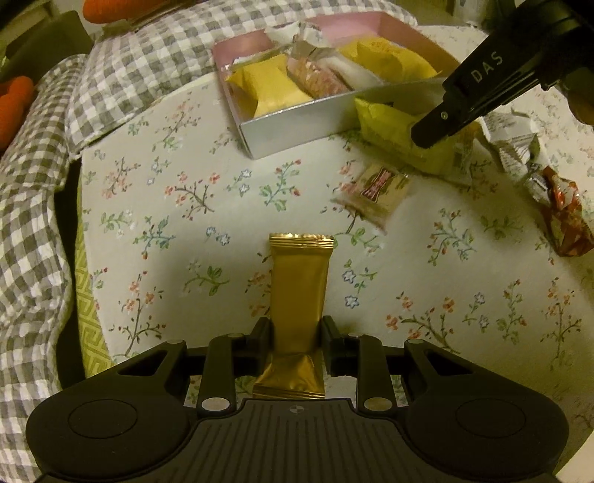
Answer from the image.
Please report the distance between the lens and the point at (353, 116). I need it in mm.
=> 224 millimeters
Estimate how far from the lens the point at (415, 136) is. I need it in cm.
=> 15.1 centimeters
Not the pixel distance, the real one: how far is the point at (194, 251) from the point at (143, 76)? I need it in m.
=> 0.256 meters
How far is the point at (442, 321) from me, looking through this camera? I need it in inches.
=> 6.8 inches
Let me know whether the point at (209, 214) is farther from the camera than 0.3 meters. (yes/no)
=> No
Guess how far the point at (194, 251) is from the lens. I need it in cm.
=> 20.9 centimeters
